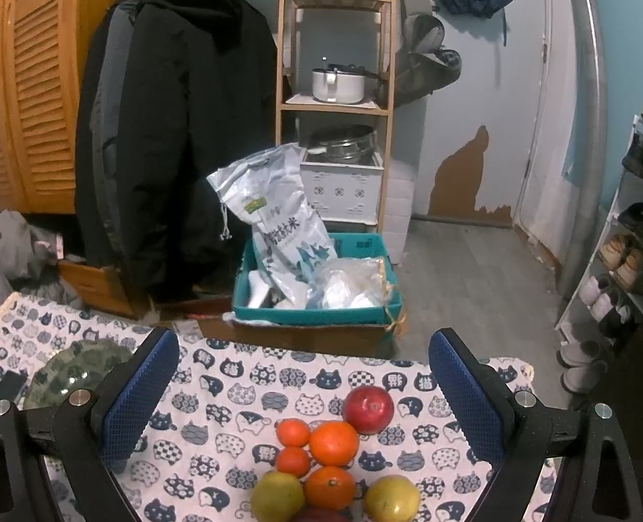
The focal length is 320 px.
Operator: How far is point (317,44) from where the picture was taken?
Robot: 87.5 cm
Operator: What depth does the camera see point (528,150) at?
Robot: 145.1 cm
Operator: how far away is point (464,339) from the camera in this shot
Robot: 103.2 cm
Operator: From the camera, how far is point (146,4)?
Robot: 45.6 cm
Operator: Give me the range from the camera to point (451,135).
Robot: 146.3 cm
